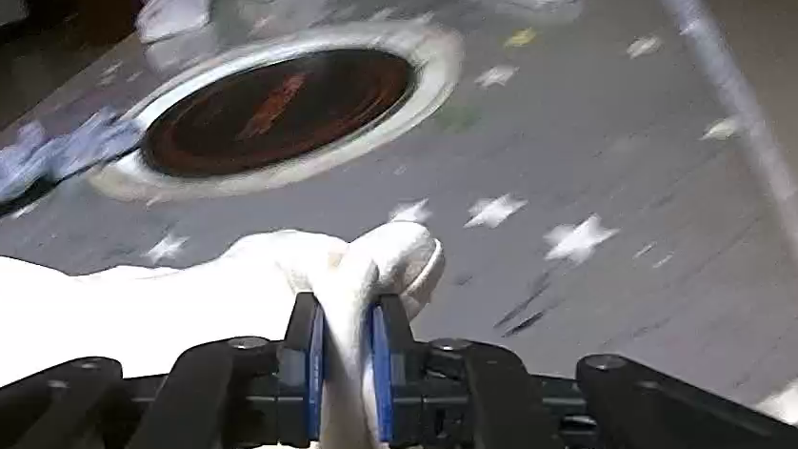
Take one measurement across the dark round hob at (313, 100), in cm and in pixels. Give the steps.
Physical size ≈ 22.9 cm
Edges: (144, 153), (414, 69)
Size in the image = √((414 - 144)² + (153 - 69)²) = 283 px
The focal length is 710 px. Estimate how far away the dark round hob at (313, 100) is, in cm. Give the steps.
Depth = focal length × physical size / size in the image = 710 × 22.9 / 283 = 57.5 cm
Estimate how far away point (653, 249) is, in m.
0.297
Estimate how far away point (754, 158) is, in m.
0.333
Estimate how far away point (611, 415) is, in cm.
7.4
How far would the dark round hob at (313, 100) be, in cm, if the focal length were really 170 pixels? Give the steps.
Depth = focal length × physical size / size in the image = 170 × 22.9 / 283 = 13.8 cm
